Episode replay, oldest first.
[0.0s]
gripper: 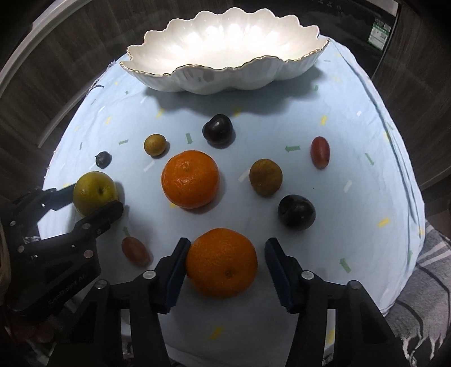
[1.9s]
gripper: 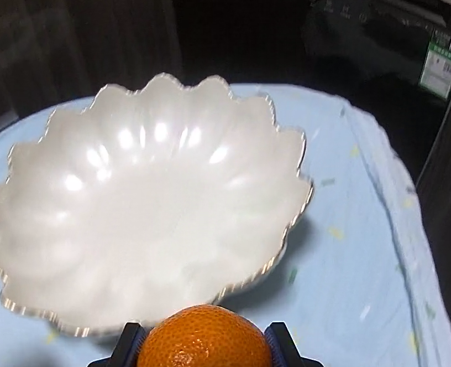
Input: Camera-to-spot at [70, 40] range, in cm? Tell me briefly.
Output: Depth: 61 centimeters.
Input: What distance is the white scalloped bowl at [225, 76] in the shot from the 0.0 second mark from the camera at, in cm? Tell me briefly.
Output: Somewhere near 13 centimeters.
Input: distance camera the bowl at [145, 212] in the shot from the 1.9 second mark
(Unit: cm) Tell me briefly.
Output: 31 centimeters from the camera.
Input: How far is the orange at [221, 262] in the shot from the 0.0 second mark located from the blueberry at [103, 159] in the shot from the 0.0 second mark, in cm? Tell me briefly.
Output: I'd say 18 centimeters.
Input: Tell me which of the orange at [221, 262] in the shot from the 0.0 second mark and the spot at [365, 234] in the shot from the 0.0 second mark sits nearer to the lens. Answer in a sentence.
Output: The orange at [221, 262] in the shot from the 0.0 second mark is closest.
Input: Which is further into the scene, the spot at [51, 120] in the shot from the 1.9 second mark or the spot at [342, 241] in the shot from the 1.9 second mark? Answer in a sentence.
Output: It's the spot at [51, 120] in the shot from the 1.9 second mark.
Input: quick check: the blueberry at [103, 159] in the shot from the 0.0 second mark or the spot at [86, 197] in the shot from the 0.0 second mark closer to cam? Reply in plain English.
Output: The spot at [86, 197] in the shot from the 0.0 second mark.
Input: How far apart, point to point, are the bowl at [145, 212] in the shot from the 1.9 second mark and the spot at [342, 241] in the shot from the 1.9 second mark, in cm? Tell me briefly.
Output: Somewhere around 18 centimeters.
